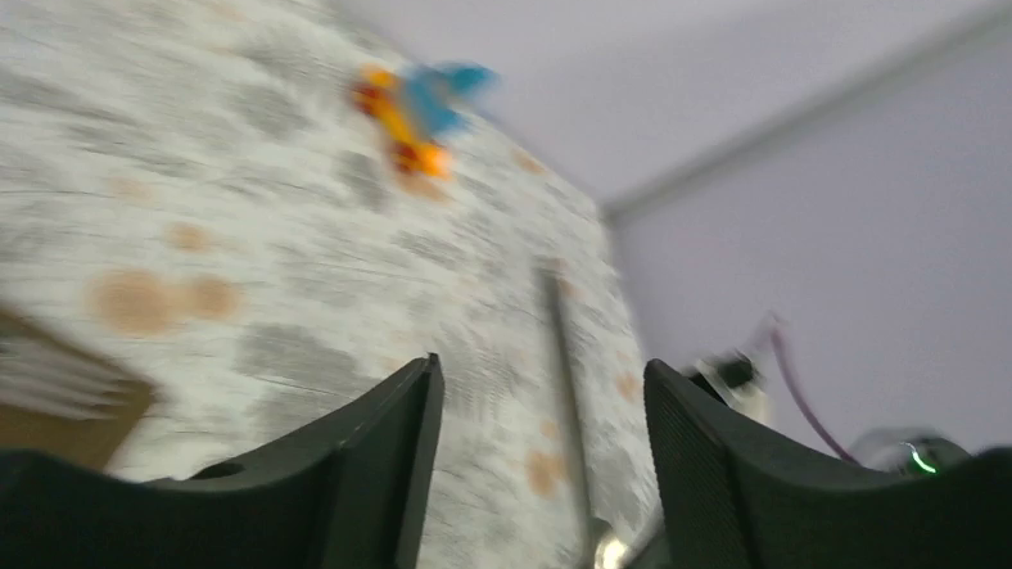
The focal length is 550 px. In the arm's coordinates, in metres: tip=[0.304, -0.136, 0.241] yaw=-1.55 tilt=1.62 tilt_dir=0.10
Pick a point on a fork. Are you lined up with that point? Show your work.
Fork: at (54, 384)
Where the gripper would land if it went straight down: (129, 549)
Gap right in the picture ≈ -0.064 m
Gap up in the picture ≈ 0.041 m
Picture right, in the arm's axes = (cos(yaw), sin(yaw)) = (cos(-1.55), sin(-1.55)) = (0.021, -1.000)
Picture up, in the arm's axes = (-sin(yaw), cos(yaw)) = (1.000, 0.021)
Move = gap right * picture right + gap up * picture up = -0.064 * (0.021, -1.000) + 0.041 * (1.000, 0.021) = (0.040, 0.065) m
New position = tip + move = (0.304, -0.136) + (0.040, 0.065) = (0.344, -0.071) m
Distance to move = sqrt(0.040^2 + 0.065^2) = 0.076 m
Lined up (within 0.02 m)? 0.076 >= 0.02, so no
